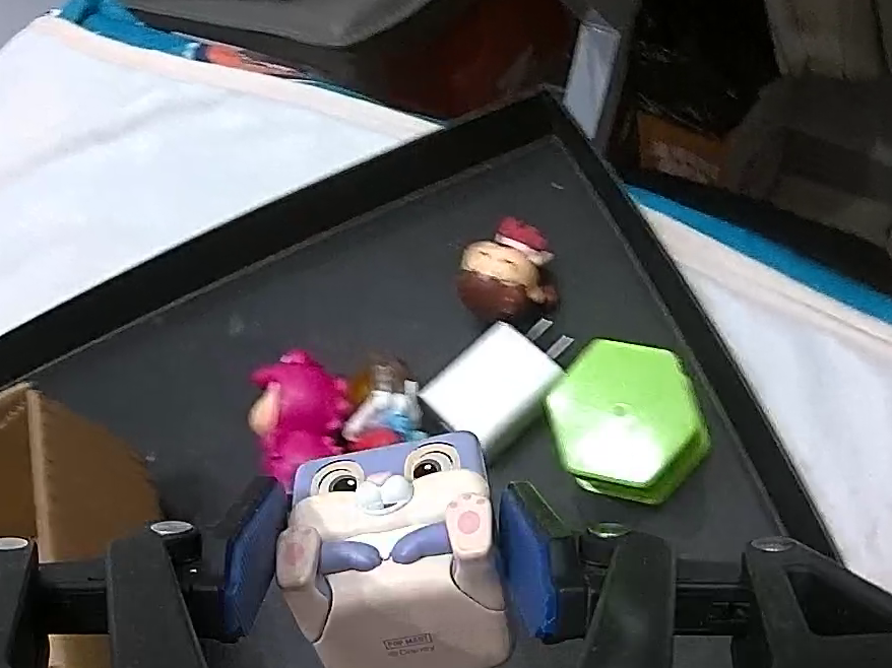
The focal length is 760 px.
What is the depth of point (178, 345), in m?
0.388
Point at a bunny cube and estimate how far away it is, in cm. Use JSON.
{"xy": [396, 555], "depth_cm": 12.1}
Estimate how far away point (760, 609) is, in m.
0.072
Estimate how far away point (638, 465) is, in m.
0.239
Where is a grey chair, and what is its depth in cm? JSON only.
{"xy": [338, 2], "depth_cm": 58.3}
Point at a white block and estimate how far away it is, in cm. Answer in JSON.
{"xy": [487, 400], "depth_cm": 30.1}
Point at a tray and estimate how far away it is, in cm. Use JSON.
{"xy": [191, 335], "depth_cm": 38.9}
